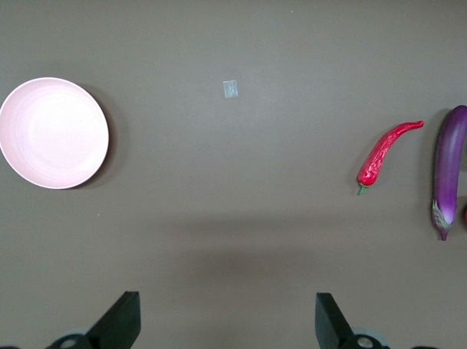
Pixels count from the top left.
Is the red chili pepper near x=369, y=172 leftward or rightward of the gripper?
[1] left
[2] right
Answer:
[2]
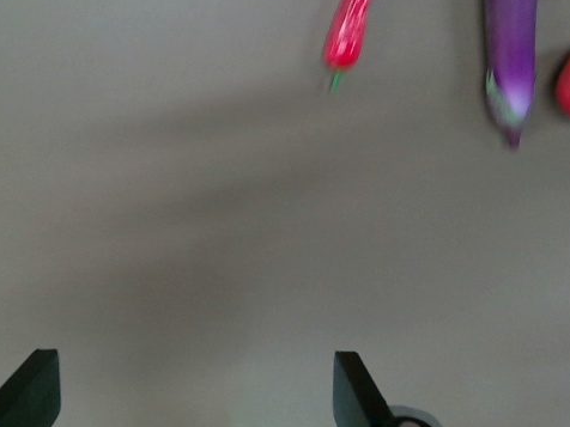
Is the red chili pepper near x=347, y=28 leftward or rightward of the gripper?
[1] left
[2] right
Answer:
[2]
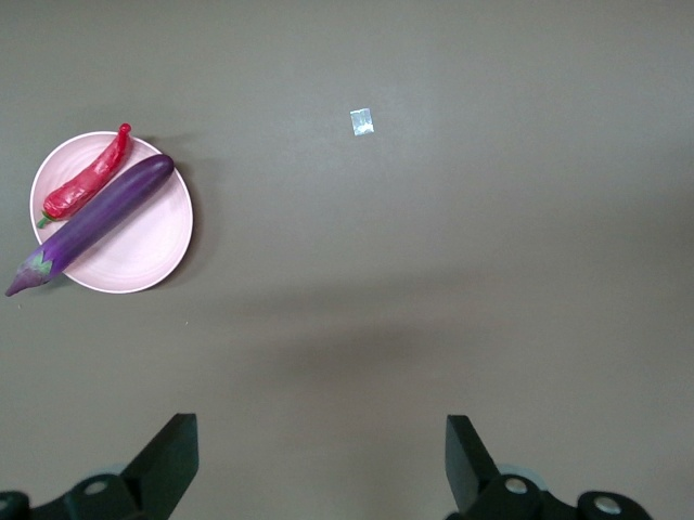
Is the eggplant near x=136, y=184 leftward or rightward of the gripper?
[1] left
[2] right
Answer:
[1]
